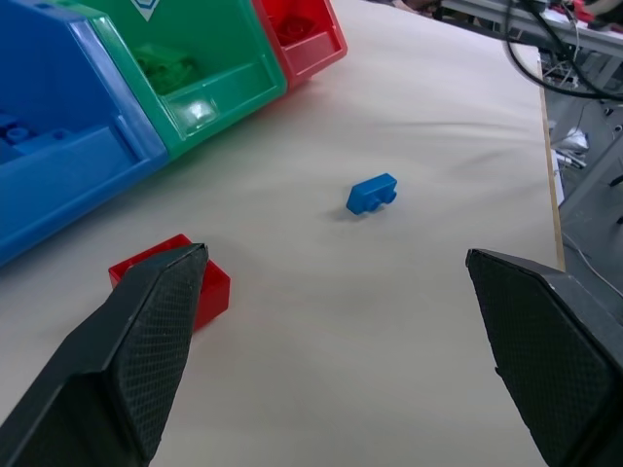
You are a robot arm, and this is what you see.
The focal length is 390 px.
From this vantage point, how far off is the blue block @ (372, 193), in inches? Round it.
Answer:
Roughly 9 inches.
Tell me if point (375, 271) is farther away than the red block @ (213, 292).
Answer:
yes
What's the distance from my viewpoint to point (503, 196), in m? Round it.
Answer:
It's roughly 0.27 metres from the lens.
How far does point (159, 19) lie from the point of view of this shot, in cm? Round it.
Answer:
Somewhere near 26 centimetres.
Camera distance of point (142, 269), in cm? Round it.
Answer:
Depth: 8 centimetres.
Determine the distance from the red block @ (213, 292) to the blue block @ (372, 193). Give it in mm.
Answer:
Roughly 115 millimetres in a straight line.
